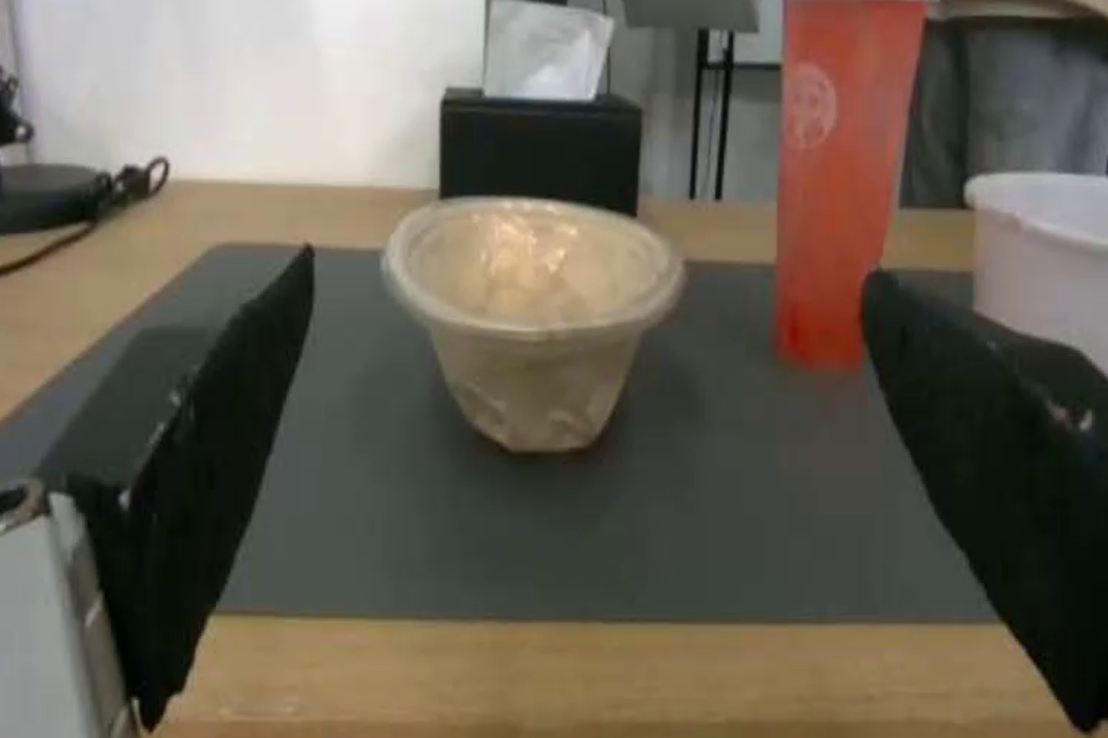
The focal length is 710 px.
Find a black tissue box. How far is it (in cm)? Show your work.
Position in the image: (504, 148)
Edge pixels: (440, 144), (640, 156)
Apparent span = sqrt((640 - 440)^2 + (156 - 144)^2) = 200 px
Actual span ≈ 19.5 cm
Depth = focal length * actual span / apparent span = 710 * 19.5 / 200 = 69.2 cm
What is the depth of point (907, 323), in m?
0.11
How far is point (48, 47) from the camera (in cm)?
80.8
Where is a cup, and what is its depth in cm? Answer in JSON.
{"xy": [854, 2], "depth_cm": 37.8}
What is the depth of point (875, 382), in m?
0.42
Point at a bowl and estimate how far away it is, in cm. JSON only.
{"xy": [533, 293], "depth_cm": 43.3}
